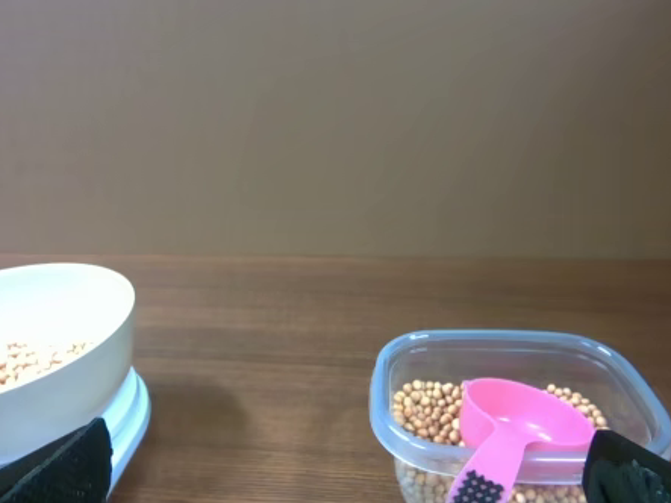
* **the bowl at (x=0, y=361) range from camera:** 13.1 in
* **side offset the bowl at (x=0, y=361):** left 9.5 in
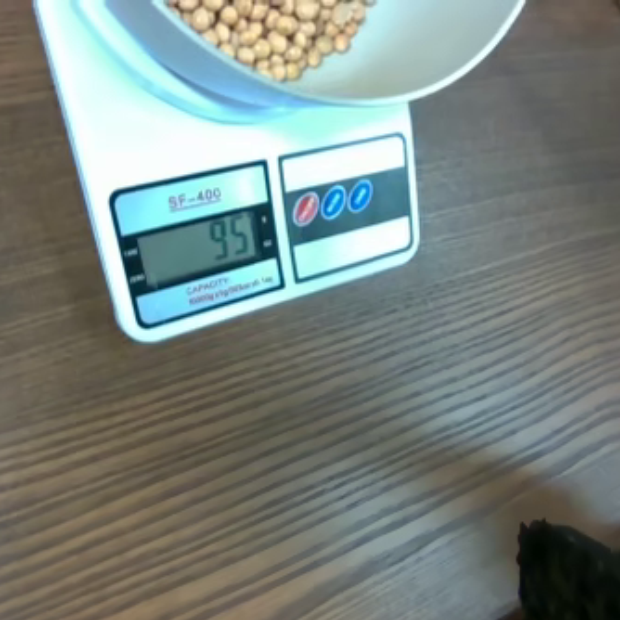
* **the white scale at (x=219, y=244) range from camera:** 9.8 in
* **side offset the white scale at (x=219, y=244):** left 0.6 in
